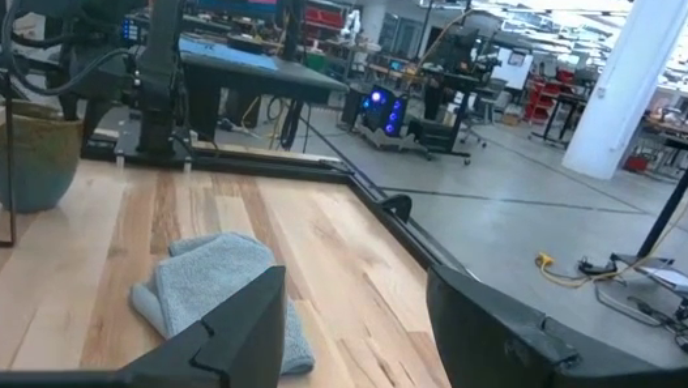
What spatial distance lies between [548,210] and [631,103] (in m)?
2.00

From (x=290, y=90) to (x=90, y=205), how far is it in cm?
74.4

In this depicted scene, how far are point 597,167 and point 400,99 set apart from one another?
271.0 cm

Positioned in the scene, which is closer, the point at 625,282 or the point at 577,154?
the point at 625,282

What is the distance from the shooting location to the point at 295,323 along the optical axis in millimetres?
384

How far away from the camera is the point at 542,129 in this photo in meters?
6.28

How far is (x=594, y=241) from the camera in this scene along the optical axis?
12.476 ft

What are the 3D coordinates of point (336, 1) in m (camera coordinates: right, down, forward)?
(-0.105, -2.366, 5.287)

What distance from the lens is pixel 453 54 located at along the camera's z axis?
5.09 metres

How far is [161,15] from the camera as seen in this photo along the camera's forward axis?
0.61 m

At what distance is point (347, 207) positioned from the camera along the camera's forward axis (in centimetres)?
75.1

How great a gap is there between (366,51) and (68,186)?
5.20 m

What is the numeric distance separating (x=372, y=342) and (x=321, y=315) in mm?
60

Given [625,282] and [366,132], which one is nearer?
[625,282]

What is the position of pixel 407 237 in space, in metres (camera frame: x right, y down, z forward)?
(0.097, 0.067, 0.658)

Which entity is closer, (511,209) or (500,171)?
(511,209)

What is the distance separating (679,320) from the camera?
265.5cm

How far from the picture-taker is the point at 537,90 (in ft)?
19.94

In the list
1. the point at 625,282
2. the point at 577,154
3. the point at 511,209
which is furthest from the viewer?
the point at 577,154

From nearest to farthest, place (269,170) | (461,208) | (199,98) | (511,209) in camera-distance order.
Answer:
(269,170) < (199,98) < (461,208) < (511,209)

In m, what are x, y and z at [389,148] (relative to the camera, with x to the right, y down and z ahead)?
(0.532, -0.538, 5.088)

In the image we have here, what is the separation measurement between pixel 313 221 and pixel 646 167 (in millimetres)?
6853

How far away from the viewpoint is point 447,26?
16.580 feet
